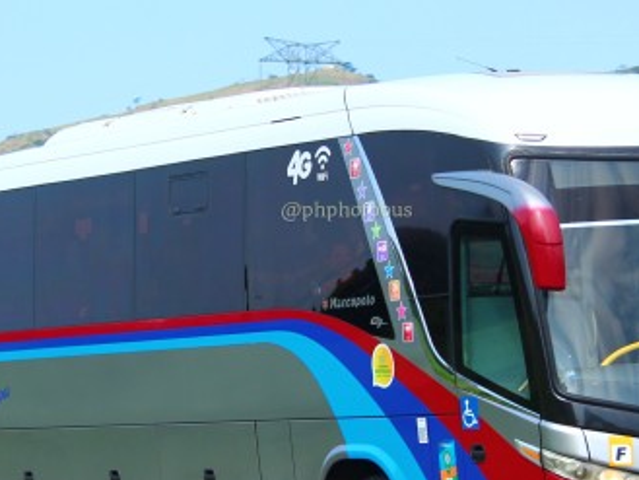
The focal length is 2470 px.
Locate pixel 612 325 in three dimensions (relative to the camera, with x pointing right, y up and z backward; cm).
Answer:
(185, -54, -1557)

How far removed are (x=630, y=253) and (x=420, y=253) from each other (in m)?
1.62

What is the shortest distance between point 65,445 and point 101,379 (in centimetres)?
105

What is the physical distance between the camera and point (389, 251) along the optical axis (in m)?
17.1

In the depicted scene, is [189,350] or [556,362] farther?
[189,350]

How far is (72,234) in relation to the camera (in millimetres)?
21271

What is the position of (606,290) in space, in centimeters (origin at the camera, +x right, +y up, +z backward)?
(183, -32, -1566)

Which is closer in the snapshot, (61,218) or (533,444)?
(533,444)

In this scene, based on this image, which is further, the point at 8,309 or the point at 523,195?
the point at 8,309

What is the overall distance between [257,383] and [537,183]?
11.6 feet

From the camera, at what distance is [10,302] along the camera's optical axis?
2213 centimetres

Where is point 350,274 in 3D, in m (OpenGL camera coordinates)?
(0.22, -0.25, -17.51)

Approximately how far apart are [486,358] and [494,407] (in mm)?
345

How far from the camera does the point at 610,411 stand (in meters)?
15.4

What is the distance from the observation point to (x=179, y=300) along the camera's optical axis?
19574 mm

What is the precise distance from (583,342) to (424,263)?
62.0 inches

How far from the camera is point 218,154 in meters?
19.3

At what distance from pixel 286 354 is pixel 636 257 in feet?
11.2

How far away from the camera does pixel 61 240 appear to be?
2146 cm

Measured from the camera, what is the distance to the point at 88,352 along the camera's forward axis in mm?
20842

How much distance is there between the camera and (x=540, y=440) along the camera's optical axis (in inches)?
611
